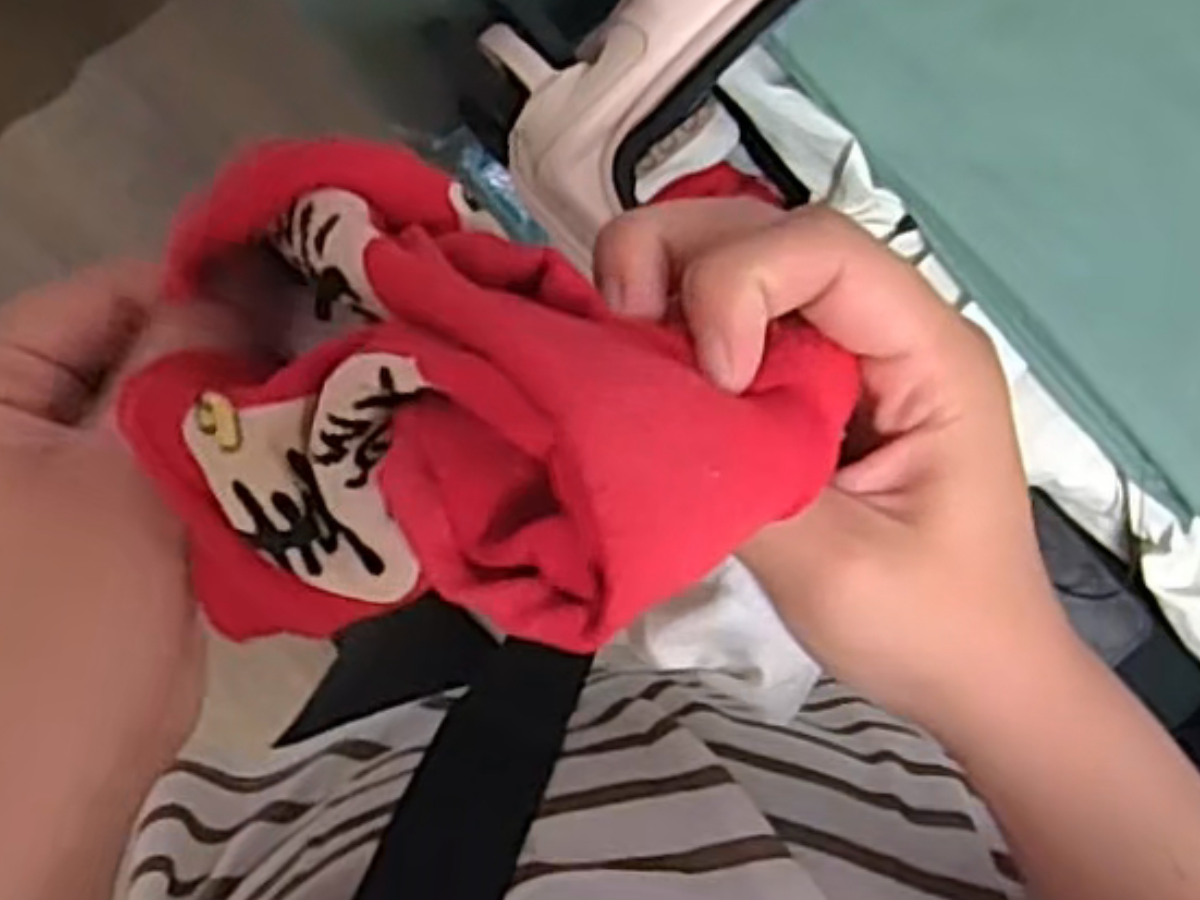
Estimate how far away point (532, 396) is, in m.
0.20
